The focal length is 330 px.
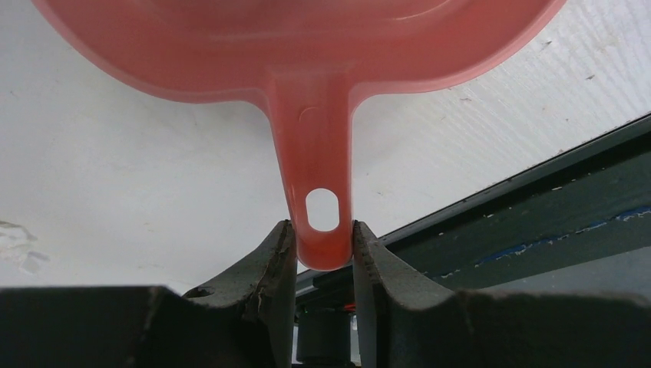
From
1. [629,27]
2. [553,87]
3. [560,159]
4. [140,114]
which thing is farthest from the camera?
[560,159]

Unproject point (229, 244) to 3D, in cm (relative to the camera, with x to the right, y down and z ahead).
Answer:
(-8.4, 4.7, 27.8)

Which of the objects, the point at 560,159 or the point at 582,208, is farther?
the point at 582,208

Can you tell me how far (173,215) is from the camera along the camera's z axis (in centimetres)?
24.2

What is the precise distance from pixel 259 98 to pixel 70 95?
11.1cm

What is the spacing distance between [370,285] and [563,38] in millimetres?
118

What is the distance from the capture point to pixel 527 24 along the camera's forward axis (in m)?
0.084

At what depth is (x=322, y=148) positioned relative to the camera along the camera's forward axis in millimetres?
111

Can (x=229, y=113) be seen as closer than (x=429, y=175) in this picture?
Yes

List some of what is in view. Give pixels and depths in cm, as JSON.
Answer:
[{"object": "dustpan", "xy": [307, 46], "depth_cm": 10.3}]

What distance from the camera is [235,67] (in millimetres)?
103

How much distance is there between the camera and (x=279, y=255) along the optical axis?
99 mm

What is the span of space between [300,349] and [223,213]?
0.214 meters

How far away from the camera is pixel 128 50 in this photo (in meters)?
0.097

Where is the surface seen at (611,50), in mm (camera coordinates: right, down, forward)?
(107, -52, 125)

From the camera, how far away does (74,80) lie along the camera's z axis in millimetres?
145

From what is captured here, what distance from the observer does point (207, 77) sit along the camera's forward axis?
0.102 meters
